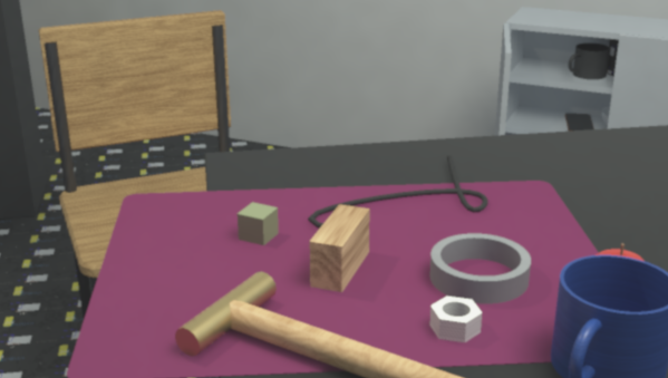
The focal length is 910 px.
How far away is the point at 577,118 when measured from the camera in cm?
259.0

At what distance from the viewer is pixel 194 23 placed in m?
2.121

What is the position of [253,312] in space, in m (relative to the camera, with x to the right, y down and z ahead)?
(-0.069, 0.106, 0.779)

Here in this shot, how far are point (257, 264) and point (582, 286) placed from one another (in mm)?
317

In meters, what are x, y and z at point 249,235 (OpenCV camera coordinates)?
(-0.088, 0.049, 0.946)

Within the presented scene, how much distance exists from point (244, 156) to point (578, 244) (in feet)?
1.438

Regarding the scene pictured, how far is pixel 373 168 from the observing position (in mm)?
1126

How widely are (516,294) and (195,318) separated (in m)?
0.297

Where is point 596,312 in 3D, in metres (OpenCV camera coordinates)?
(0.198, 0.093, 0.690)

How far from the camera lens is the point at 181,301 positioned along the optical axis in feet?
2.765

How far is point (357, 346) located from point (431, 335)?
0.291ft

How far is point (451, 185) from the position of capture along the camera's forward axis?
107.8cm

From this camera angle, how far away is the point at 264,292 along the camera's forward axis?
0.823 meters

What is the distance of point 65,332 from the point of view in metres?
2.435

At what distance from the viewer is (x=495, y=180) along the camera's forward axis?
1.094 m

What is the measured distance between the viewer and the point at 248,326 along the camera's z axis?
30.56 inches

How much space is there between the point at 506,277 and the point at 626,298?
0.109 meters
